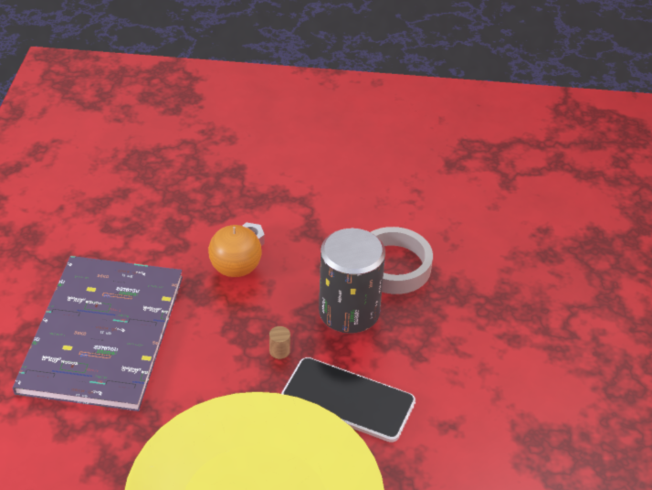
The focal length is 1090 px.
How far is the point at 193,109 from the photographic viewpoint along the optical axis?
160.6 centimetres

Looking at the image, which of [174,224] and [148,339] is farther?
[174,224]

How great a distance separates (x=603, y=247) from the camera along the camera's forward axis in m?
1.42

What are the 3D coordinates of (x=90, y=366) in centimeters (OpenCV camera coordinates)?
(-26.7, 13.7, 124.3)

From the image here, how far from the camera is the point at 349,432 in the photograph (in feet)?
3.85

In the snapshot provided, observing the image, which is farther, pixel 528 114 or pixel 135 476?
pixel 528 114

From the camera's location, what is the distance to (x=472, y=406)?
48.57 inches

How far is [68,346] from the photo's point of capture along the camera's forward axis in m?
1.26

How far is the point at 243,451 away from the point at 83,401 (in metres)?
0.19

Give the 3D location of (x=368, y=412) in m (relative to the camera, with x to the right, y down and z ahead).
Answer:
(0.047, 0.185, 1.213)

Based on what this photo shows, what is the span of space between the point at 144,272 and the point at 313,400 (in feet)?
0.92

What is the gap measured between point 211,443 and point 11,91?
71.5cm

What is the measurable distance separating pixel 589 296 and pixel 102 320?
59.5 centimetres

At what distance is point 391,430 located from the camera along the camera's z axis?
119.7 cm

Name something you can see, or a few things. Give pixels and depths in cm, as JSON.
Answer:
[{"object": "can", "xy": [351, 280], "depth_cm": 123.6}, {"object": "phone", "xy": [352, 398], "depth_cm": 122.7}, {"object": "cylinder", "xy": [279, 342], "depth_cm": 125.4}]

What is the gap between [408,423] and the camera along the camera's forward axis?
121.4 centimetres

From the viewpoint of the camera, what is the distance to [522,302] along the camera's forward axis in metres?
1.35

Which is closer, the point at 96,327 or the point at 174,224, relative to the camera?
the point at 96,327
